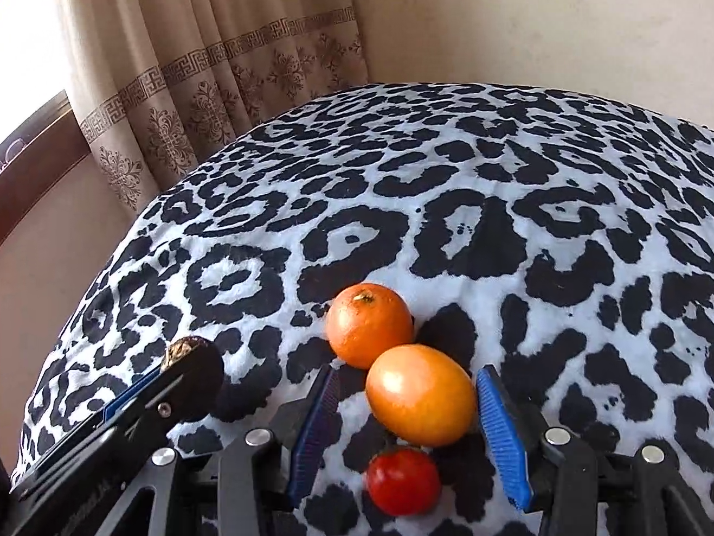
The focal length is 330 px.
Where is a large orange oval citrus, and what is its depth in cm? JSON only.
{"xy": [421, 393], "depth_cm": 11.3}
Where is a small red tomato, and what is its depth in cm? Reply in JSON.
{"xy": [403, 484], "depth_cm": 10.3}
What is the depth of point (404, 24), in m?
0.767
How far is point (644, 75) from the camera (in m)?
0.540
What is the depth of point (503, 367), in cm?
14.4
